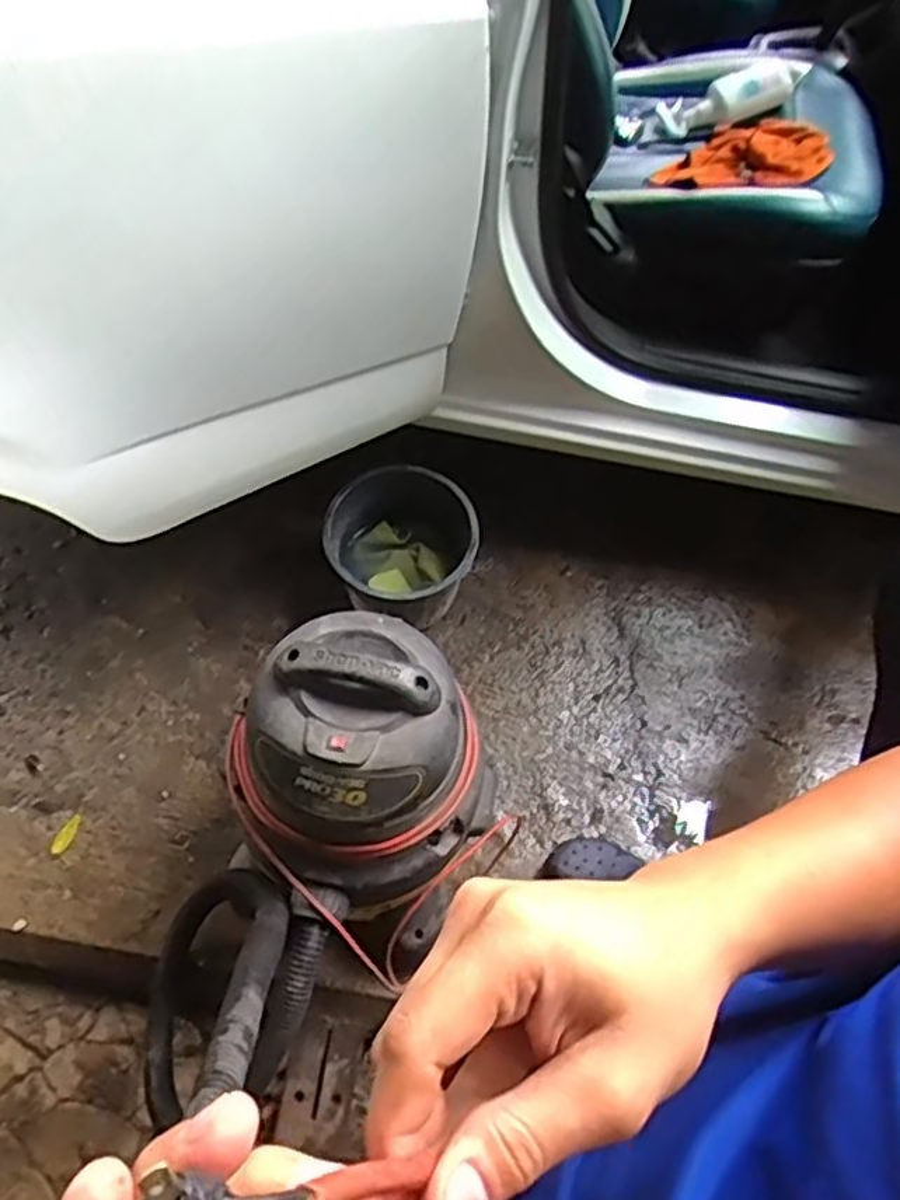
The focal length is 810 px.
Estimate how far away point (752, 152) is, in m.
1.374
